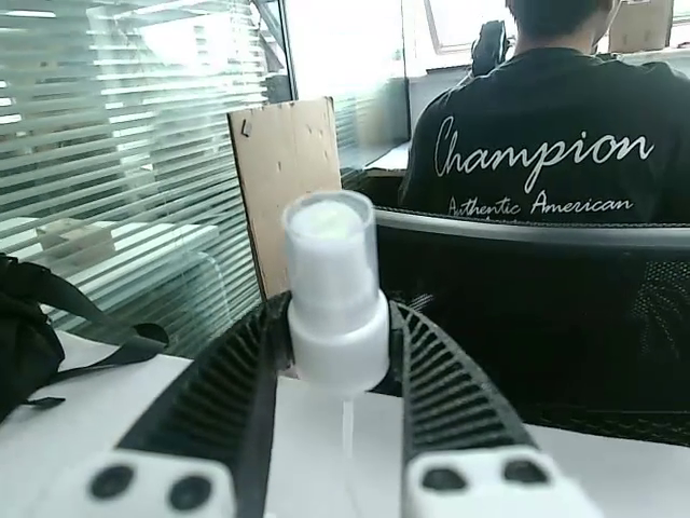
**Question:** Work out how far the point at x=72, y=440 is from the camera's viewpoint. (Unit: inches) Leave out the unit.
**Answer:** 20.5

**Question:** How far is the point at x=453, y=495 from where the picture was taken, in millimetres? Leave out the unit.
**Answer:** 74

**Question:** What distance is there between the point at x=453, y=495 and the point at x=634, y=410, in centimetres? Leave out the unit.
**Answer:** 52.2

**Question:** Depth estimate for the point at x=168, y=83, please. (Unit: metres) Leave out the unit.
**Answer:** 1.266

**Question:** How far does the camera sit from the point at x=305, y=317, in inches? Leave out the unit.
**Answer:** 4.9

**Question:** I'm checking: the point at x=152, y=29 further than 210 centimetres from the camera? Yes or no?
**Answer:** no

